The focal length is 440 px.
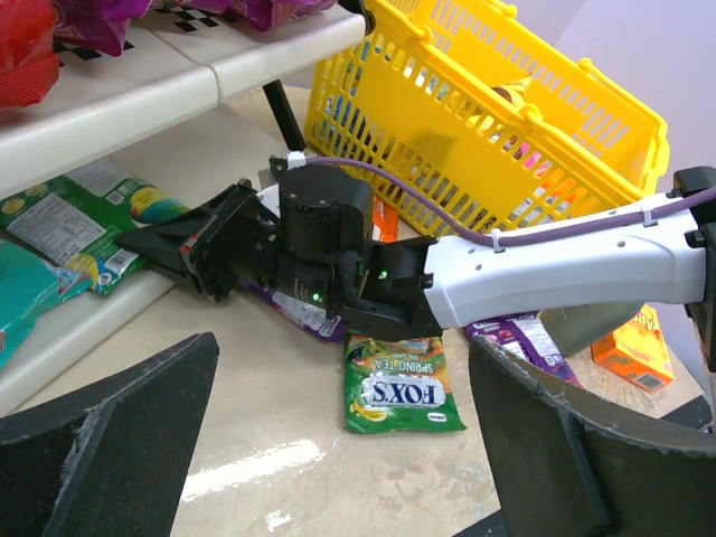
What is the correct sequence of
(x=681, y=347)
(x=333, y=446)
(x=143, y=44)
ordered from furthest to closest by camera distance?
(x=681, y=347), (x=333, y=446), (x=143, y=44)

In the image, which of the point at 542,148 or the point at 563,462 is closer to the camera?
the point at 563,462

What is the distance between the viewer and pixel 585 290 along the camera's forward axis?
0.304 meters

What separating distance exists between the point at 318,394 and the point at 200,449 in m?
0.118

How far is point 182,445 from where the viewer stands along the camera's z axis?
119 mm

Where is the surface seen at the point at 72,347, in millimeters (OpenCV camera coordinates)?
(-237, 61, 349)

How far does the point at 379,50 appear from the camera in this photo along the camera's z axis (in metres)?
0.511

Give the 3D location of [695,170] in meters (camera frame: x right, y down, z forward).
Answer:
(0.221, -0.068, 0.289)

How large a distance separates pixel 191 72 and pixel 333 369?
0.301 metres

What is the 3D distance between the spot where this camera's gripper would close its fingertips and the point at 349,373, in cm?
30.4

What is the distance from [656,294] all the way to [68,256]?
458 mm

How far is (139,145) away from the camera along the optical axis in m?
0.500

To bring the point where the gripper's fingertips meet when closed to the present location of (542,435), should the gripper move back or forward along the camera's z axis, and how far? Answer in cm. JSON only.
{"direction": "back", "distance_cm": 6.0}

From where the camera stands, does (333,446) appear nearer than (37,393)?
No

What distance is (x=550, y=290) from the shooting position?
0.312 meters

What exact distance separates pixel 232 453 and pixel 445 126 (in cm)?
41.4

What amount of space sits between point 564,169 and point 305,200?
295mm

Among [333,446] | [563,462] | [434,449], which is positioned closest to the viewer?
[563,462]

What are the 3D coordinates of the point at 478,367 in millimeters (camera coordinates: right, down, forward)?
(35, 30, 136)

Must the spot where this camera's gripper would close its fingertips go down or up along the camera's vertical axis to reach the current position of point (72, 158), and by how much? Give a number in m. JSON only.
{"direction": "up", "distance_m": 0.085}

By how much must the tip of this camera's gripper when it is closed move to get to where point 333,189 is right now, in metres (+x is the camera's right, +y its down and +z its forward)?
(-0.015, -0.084, 0.170)

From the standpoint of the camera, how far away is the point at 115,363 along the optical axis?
37.5 centimetres

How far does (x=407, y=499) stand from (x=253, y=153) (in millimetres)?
442

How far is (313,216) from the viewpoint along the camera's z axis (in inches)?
12.22

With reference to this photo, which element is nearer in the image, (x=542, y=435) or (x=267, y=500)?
(x=542, y=435)

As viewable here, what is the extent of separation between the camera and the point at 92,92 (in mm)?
240

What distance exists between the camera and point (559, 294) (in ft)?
1.027
